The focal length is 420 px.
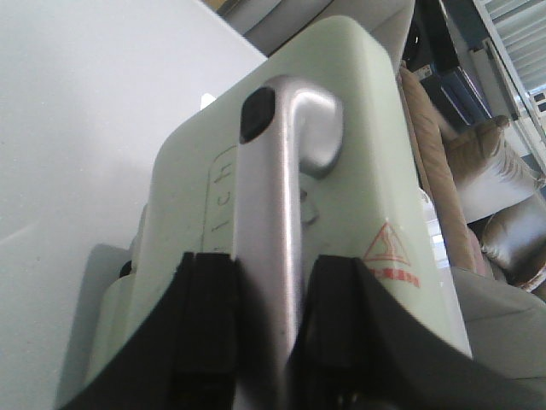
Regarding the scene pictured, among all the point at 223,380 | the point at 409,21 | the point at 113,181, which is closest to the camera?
the point at 223,380

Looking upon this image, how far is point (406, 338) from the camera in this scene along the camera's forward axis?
77 millimetres

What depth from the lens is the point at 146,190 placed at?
1.218ft

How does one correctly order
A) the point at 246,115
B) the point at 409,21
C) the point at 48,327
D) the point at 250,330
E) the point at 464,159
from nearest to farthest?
1. the point at 250,330
2. the point at 246,115
3. the point at 48,327
4. the point at 409,21
5. the point at 464,159

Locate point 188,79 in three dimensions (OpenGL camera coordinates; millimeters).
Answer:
(-95, 119, -469)

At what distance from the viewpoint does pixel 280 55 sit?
7.34 inches

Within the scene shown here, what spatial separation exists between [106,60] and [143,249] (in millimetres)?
246

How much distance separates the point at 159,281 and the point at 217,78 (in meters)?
0.366

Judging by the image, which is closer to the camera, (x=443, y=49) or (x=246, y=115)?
(x=246, y=115)

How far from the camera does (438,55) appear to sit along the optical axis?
1.863 meters

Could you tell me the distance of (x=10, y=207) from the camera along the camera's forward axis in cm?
28.0

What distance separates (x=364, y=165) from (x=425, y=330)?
63 millimetres

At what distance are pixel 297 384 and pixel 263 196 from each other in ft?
0.146

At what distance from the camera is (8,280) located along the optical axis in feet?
0.866

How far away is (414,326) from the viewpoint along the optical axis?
81 millimetres

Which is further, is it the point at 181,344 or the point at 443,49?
the point at 443,49

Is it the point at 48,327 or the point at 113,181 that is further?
the point at 113,181

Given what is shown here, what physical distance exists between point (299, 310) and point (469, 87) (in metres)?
2.076

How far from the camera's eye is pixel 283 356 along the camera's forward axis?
90mm

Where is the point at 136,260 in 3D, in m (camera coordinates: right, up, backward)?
(-0.092, -0.049, -0.280)

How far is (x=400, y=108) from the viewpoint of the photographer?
0.544 ft

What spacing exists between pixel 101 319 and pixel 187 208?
143mm

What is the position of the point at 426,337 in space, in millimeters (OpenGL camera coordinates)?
(29, -28, -78)
